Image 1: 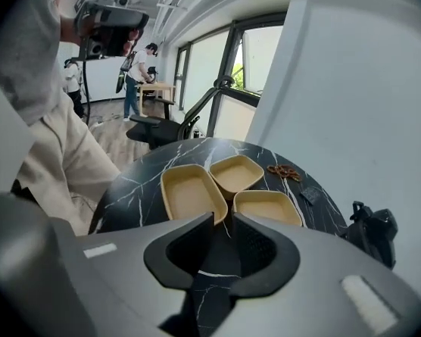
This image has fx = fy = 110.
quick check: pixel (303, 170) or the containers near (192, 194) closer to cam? It looks like the containers near (192, 194) is nearer.
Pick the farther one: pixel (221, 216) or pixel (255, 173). I think pixel (255, 173).
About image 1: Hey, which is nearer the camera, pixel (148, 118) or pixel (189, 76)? Pretty sure it's pixel (148, 118).
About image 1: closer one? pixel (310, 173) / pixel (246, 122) Pixel (310, 173) is the nearer one.
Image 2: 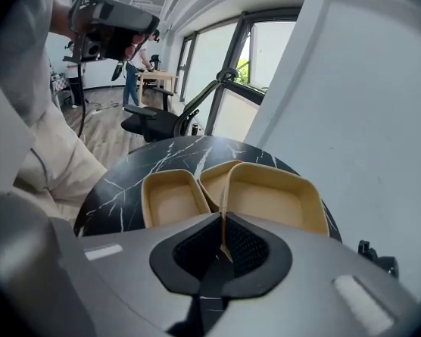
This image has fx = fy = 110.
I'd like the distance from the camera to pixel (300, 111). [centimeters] The camera is 39.3 centimeters from pixel (300, 111).
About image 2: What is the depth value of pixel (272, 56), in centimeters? Estimated at 72.2 centimeters.
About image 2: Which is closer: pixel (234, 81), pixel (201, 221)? Pixel (201, 221) is nearer the lens.
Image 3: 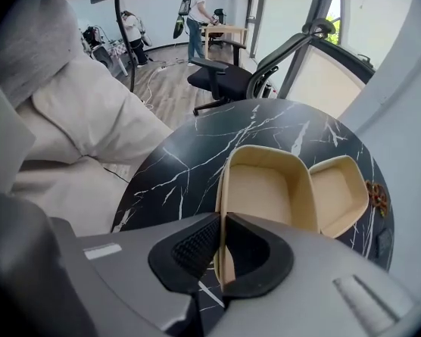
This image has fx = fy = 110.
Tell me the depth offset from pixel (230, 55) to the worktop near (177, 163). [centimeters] That's about -180.7 centimeters.
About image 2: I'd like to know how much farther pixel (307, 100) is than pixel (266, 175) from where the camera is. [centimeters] 19.9 centimeters more distance.
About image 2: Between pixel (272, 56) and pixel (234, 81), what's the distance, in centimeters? Looks like 54.1 centimeters.
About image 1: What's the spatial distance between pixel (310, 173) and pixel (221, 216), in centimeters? Roughly 51.1 centimeters.
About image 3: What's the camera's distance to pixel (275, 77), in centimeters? Looks like 118.4 centimeters.
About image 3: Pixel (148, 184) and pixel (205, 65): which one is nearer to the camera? Pixel (148, 184) is the nearer one.
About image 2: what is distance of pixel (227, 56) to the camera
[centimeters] I'd estimate 94.8 centimeters.
